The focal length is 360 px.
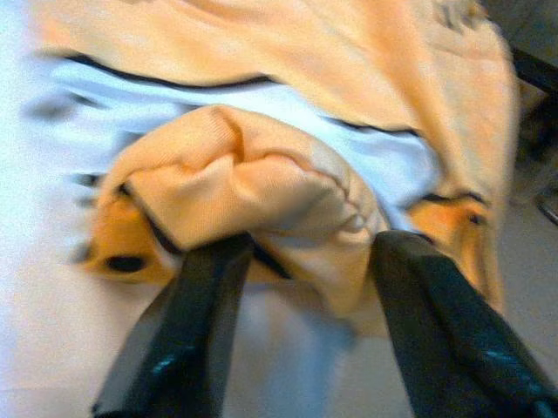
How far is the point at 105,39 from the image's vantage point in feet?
0.529

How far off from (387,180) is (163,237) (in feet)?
0.438

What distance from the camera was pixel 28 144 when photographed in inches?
4.87

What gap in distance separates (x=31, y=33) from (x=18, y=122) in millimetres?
51

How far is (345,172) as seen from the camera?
0.089 meters

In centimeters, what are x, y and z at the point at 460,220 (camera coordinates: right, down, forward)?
(10.4, 0.7, 20.5)

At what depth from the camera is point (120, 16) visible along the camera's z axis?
17.4 cm

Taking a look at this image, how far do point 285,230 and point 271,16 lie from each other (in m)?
0.173

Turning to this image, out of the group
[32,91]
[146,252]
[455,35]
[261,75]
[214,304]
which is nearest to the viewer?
[214,304]

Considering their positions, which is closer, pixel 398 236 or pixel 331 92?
pixel 398 236

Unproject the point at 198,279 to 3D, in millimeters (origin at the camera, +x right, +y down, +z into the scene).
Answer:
(-16, 14, 70)

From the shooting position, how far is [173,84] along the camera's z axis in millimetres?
160

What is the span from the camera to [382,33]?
0.241 m

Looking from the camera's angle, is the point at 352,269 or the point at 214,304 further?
the point at 352,269

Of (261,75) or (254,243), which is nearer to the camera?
(254,243)

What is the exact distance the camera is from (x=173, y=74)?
16.2 cm

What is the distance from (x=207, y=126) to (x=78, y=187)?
57mm

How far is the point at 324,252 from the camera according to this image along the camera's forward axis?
0.322 ft

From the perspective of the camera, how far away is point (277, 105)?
171mm

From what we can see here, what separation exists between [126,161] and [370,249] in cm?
6.8

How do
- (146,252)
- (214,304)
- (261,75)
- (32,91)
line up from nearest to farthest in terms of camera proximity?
(214,304) → (146,252) → (32,91) → (261,75)

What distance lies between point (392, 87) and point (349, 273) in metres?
0.157

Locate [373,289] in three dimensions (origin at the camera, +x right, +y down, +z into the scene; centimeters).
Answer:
(2.9, 2.5, 11.1)
